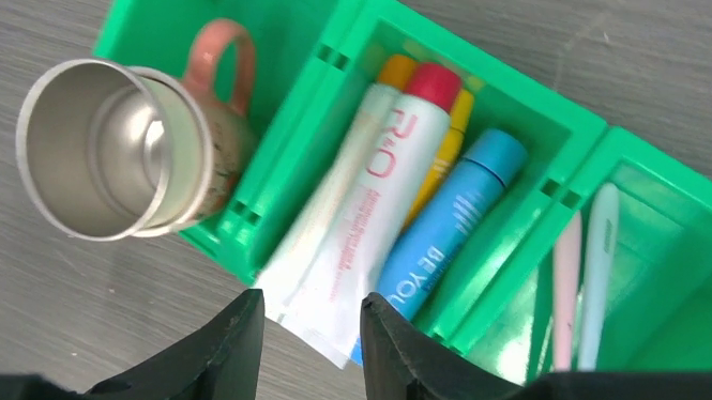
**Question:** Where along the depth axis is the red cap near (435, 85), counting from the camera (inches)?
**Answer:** 9.0 inches from the camera.

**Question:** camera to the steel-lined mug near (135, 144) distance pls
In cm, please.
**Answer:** I'd estimate 24.3 centimeters.

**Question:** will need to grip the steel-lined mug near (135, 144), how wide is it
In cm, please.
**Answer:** 7.5 centimeters, roughly.

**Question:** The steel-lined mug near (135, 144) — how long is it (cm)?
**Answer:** I'd put the steel-lined mug near (135, 144) at 12.3 centimeters.

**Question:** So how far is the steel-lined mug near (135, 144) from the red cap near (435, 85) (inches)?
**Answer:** Approximately 6.2 inches.

